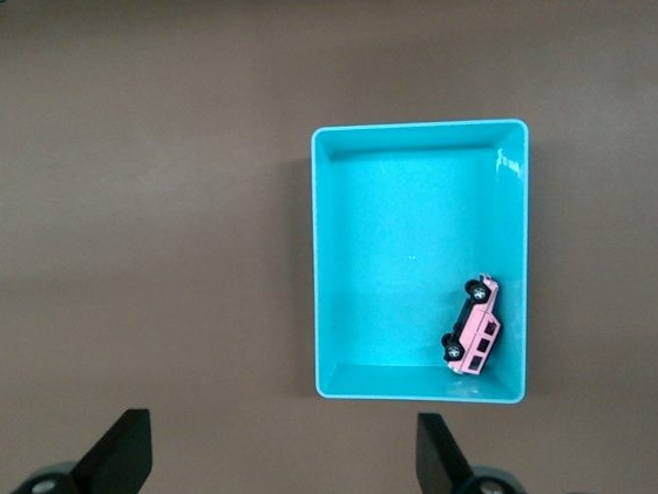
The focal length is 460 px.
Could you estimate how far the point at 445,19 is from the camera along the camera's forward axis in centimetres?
60.4

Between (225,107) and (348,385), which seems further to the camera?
(225,107)

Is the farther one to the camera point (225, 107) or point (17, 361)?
point (17, 361)

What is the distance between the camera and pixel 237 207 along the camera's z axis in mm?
650

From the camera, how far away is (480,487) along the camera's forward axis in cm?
10.5

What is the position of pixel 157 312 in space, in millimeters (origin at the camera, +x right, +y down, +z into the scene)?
(-257, 99, 672)

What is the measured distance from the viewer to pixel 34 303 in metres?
0.695

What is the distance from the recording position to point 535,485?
622 mm

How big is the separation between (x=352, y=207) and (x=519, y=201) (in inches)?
8.45

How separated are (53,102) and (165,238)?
0.271 meters

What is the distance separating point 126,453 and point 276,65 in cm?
59.4

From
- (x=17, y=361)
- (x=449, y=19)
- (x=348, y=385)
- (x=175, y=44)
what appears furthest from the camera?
(x=17, y=361)

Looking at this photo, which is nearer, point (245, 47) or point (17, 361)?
point (245, 47)

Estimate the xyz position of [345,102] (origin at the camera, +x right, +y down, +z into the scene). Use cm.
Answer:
(2.2, -19.7, 62.5)

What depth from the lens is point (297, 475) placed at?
26.07 inches

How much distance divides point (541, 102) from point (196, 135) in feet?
1.543

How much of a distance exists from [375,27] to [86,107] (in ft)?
1.435

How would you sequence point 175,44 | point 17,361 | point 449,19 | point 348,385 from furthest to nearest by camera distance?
point 17,361, point 175,44, point 449,19, point 348,385

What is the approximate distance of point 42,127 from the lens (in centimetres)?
67.8

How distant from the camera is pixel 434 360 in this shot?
24.81 inches

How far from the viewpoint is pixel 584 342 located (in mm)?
604

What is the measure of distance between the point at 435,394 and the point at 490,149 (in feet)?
1.059

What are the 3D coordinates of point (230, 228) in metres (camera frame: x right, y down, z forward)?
(-0.142, -0.027, 0.652)
